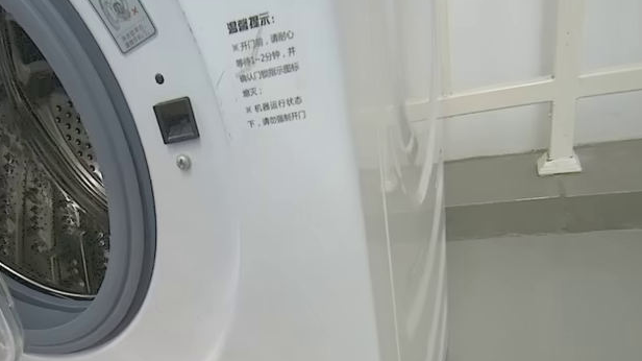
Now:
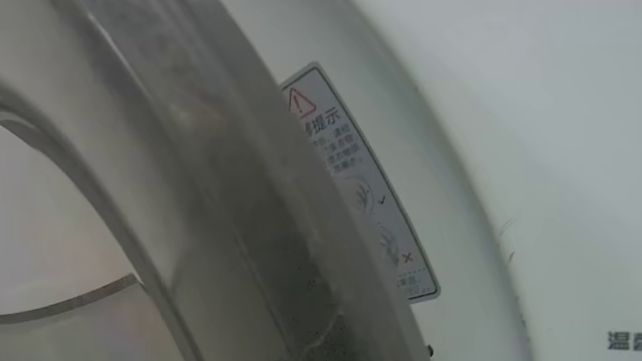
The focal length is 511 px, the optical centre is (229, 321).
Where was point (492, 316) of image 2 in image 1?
[184, 40]
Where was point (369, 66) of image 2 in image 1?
out of view
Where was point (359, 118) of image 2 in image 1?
out of view
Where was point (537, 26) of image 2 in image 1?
out of view
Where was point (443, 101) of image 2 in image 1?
out of view
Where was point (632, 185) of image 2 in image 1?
out of view
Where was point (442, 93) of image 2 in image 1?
out of view
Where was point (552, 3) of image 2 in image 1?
out of view
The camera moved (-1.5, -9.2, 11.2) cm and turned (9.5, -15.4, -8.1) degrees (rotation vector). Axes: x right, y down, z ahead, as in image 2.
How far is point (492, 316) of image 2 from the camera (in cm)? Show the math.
In image 1: (184, 40)
Lens distortion: small
Without the rotation = (184, 40) rotated by (-9.5, 15.4, 8.1) degrees = (353, 144)
Parallax in y = 144 − 316 = -172 px
Pixels from centre = 144 − 321 = -177 px
Depth = (focal length × move down − pixels from centre × move ahead) ÷ parallax = (511 × (-9.2) − (-177) × 11.2) ÷ (-172) = (-4701.2 − (-1982.4)) ÷ (-172) = -2718.8 ÷ (-172) = 15.8 cm
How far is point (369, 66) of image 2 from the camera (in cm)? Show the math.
In image 1: out of view, so can't triangulate
Depth by eye ≈ 14.6 cm
